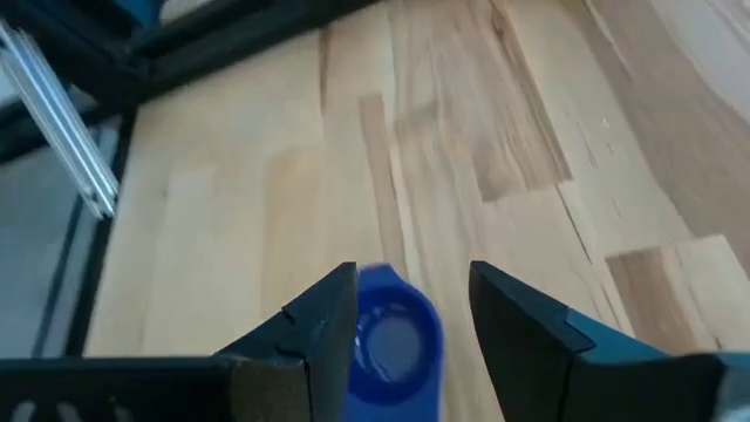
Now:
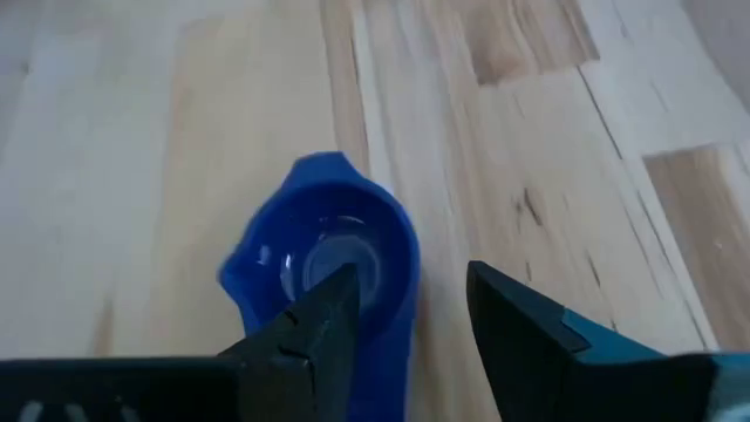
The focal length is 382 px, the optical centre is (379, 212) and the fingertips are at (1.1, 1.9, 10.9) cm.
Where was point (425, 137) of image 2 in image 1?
[445, 243]
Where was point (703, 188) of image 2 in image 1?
[651, 281]
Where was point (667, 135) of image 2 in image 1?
[623, 238]
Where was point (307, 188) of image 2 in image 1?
[364, 293]
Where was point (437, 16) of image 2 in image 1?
[451, 150]
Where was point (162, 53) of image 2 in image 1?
[256, 180]
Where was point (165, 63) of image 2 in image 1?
[259, 188]
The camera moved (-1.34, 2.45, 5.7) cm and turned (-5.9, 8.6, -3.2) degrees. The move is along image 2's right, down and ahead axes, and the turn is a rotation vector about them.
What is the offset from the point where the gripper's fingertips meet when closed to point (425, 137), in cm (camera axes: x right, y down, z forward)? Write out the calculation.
In image 1: (445, 243)
Lens distortion: small
Without the rotation = (445, 243) rotated by (5.9, -8.6, 3.2) degrees = (386, 205)
Shift in y = 205 - 137 = 68 px
Pixels from centre = 205 - 212 = -7 px
Depth = (focal length × move down - pixels from centre × move ahead) / shift = (382 × 2.45 - (-7) × 5.7) / 68 = (935.9 - (-39.9)) / 68 = 975.8 / 68 = 14.3 cm
Right of the camera = (x - centre x) × depth / focal length = (425 - 379) × 14.3 / 382 = 1.7 cm
Down from the camera = (y - centre y) × depth / focal length = (137 - 212) × 14.3 / 382 = -2.8 cm
From the fingertips = (right, down, depth) - fingertips = (1.7, -2.8, 14.3) - (1.1, 1.9, 10.9) = (0.6, -4.7, 3.4) cm
Between the fingers? no
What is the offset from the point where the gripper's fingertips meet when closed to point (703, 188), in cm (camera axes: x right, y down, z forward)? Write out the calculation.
In image 1: (651, 281)
Lens distortion: small
Without the rotation = (651, 281) rotated by (5.9, -8.6, 3.2) degrees = (567, 249)
Shift in x = 567 - 703 = -136 px
Pixels from centre = 567 - 379 = 188 px
Depth = (focal length × move right - pixels from centre × move ahead) / shift = (382 × (-1.34) - 188 × 5.7) / (-136) = (-511.88 - 1071.6) / (-136) = -1583.48 / (-136) = 11.6 cm
Right of the camera ≈ 10.0 cm
Down from the camera ≈ -0.7 cm
From the fingertips = (right, down, depth) - fingertips = (10.0, -0.7, 11.6) - (1.1, 1.9, 10.9) = (8.9, -2.6, 0.7) cm
Between the fingers? no
